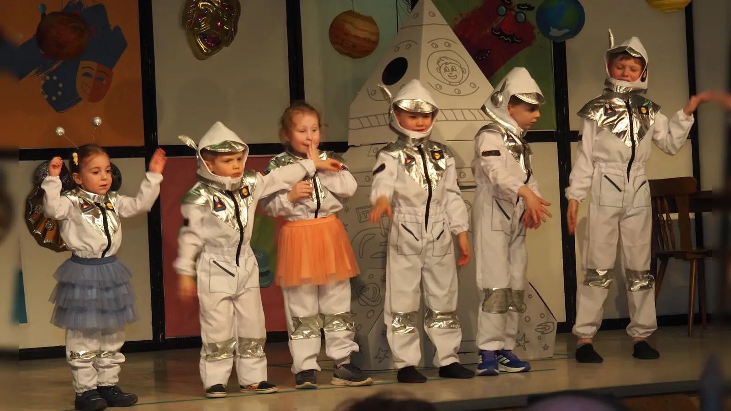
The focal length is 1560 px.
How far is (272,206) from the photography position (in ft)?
25.9

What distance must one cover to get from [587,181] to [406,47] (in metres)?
1.56

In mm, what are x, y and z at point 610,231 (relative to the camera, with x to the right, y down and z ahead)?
(1314, 138, 8375)

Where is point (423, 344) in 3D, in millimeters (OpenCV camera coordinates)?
(320, 768, 8648)

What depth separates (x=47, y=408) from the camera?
737cm

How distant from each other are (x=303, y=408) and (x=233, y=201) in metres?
1.21

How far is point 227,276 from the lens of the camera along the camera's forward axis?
726cm

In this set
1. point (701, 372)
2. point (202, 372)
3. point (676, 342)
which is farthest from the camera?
point (676, 342)

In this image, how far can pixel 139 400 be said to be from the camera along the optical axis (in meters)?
7.51

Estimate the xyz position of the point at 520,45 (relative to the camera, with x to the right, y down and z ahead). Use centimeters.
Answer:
(116, -120, 1170)

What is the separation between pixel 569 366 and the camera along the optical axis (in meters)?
8.30

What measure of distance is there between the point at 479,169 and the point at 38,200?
3.57 metres

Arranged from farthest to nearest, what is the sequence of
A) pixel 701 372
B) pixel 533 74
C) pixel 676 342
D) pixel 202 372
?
pixel 533 74 → pixel 676 342 → pixel 202 372 → pixel 701 372

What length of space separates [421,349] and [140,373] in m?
1.73

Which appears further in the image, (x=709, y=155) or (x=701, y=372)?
(x=709, y=155)

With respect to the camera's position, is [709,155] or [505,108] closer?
[505,108]

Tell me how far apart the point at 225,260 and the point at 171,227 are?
3.81 meters

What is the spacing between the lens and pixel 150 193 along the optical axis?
24.6ft

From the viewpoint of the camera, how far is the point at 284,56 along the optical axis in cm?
1148

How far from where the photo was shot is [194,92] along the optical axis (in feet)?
36.7

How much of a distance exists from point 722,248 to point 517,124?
7.38m

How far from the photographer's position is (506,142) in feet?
27.2

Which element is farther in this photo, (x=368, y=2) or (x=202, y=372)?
(x=368, y=2)
